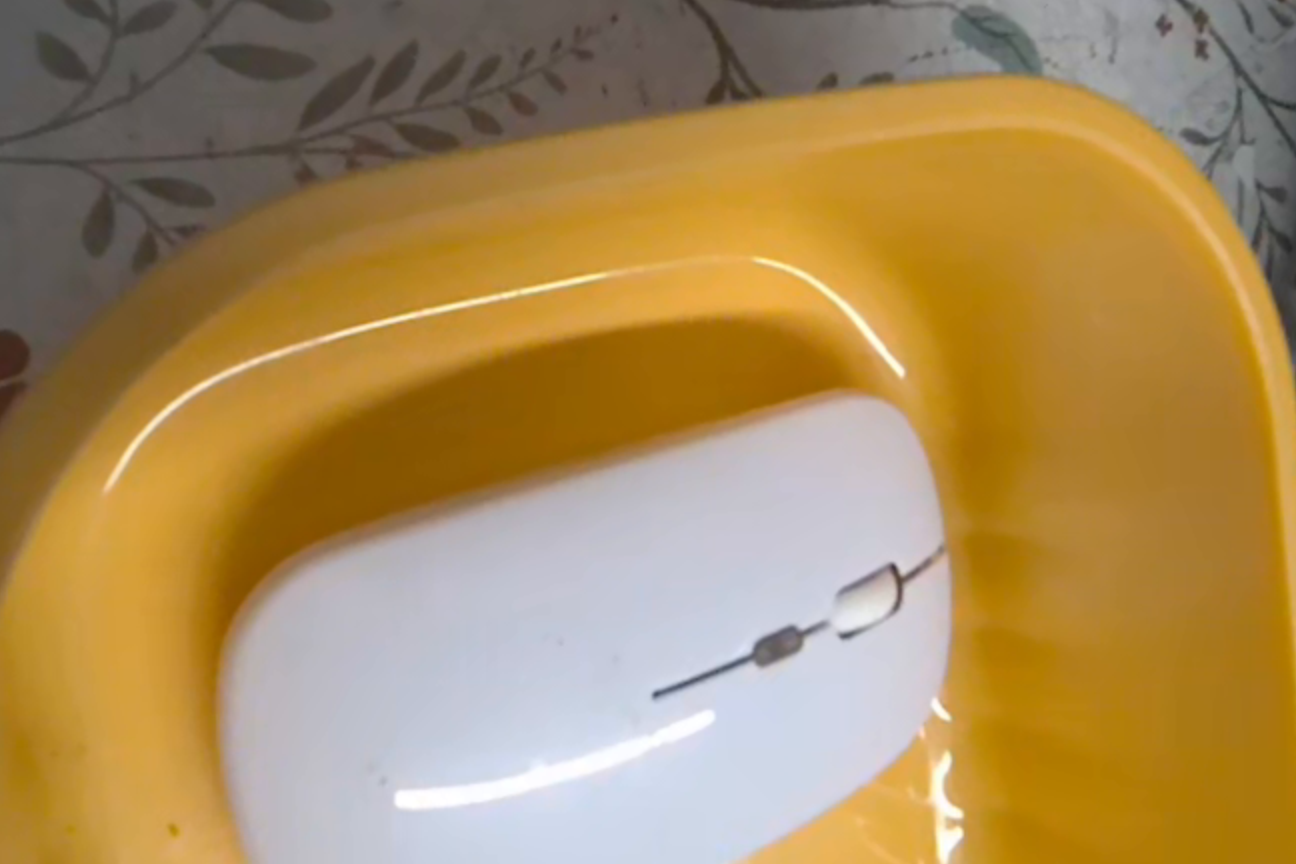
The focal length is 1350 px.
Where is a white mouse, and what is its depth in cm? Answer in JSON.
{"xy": [565, 685], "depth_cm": 16.7}
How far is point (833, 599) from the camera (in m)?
0.188
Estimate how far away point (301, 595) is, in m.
0.158
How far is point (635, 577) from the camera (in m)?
0.170
